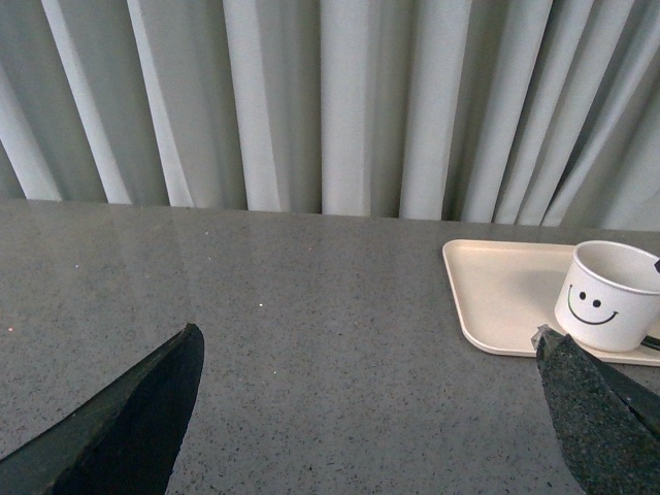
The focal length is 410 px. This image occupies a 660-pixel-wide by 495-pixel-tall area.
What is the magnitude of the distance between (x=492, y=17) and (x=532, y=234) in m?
0.327

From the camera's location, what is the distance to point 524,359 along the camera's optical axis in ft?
1.376

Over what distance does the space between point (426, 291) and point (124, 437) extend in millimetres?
480

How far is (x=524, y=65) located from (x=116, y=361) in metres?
0.602

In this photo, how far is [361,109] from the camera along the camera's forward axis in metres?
0.593

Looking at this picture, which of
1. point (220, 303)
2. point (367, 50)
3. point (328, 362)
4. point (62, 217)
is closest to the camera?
point (328, 362)

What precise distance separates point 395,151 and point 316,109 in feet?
0.467

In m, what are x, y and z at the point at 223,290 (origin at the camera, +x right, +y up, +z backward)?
(-0.133, -0.046, -0.518)

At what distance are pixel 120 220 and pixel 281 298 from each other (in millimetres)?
367

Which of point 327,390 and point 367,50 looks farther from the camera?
point 367,50

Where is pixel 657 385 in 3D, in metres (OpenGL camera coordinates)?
(0.316, -0.127, -0.393)

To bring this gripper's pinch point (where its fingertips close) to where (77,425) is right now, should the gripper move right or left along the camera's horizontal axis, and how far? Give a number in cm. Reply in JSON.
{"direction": "left", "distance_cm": 5.0}

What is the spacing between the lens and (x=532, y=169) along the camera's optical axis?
0.626 m

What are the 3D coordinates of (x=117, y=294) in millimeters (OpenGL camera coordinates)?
(-263, -51, -508)

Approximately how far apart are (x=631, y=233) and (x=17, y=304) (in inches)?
35.27

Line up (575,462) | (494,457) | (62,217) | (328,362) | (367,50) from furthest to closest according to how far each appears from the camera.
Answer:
1. (62,217)
2. (367,50)
3. (328,362)
4. (494,457)
5. (575,462)

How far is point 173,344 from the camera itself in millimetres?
87

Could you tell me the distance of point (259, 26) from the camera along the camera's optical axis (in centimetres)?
53.1

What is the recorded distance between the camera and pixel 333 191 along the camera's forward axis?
2.245 ft

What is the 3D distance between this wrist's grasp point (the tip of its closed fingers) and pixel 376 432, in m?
0.276

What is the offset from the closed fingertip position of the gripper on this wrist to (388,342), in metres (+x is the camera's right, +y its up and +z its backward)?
(0.054, -0.074, -0.337)

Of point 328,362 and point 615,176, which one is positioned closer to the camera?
point 328,362

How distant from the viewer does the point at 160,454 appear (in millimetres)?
80

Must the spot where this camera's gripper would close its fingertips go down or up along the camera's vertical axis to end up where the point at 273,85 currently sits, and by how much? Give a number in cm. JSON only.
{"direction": "up", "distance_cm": 26.2}

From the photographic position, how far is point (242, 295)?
0.508m

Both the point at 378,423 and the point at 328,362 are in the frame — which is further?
the point at 328,362

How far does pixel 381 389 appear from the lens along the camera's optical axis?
38.3cm
